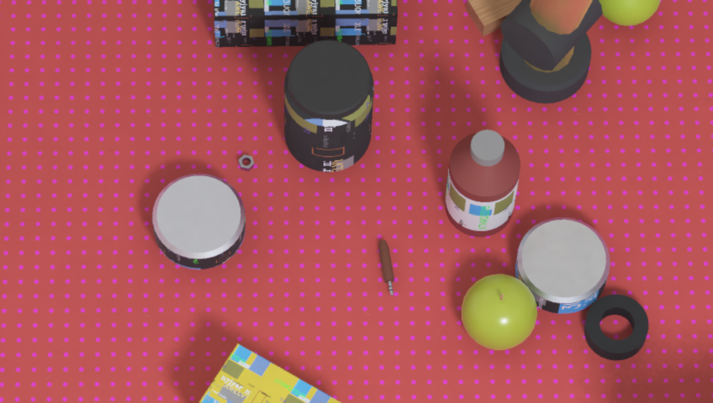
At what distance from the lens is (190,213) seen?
2.94 meters

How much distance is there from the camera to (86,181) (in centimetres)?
298.5

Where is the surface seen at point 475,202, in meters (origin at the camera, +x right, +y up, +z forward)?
(0.108, -0.001, 2.899)

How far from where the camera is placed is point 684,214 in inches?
117.47

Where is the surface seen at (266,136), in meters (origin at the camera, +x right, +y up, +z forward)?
(-0.085, 0.061, 3.007)

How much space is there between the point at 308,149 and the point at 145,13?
0.23 m

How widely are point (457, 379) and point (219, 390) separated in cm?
23.0

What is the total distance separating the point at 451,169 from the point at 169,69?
1.025 ft

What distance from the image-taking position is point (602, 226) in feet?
9.77

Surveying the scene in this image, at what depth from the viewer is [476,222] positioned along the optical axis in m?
2.94

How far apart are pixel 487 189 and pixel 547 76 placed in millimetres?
171

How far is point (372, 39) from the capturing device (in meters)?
3.03

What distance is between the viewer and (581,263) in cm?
292.5

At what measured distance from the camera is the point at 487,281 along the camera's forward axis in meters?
2.89
